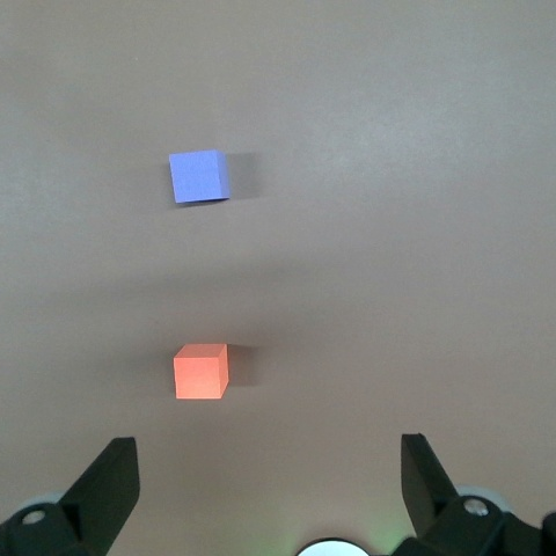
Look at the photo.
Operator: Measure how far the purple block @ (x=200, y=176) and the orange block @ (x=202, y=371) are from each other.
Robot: 25.9 centimeters
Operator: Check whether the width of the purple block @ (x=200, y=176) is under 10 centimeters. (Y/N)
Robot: Y
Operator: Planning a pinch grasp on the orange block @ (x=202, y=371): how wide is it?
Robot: 7.7 centimeters
